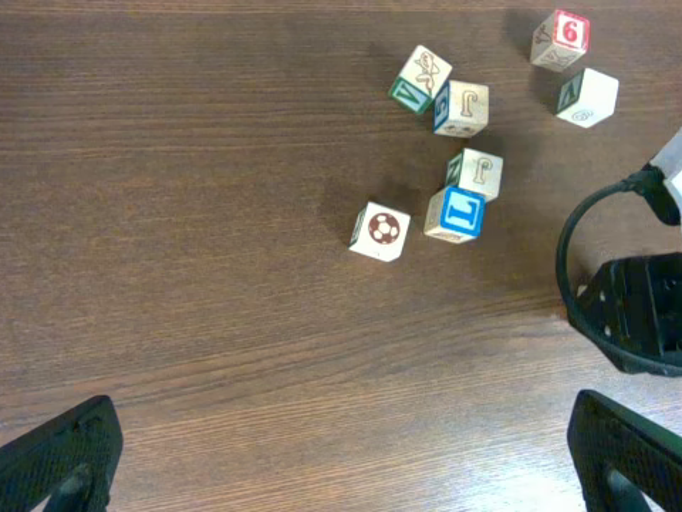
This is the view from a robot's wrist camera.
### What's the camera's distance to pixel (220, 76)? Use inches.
13.0 inches

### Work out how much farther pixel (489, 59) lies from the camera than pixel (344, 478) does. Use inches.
2.5 inches

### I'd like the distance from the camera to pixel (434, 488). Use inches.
12.6 inches

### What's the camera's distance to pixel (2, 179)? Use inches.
11.7 inches

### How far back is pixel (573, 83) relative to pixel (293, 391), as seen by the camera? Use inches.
1.9 inches

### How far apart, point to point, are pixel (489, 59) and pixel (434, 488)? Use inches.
13.1 inches

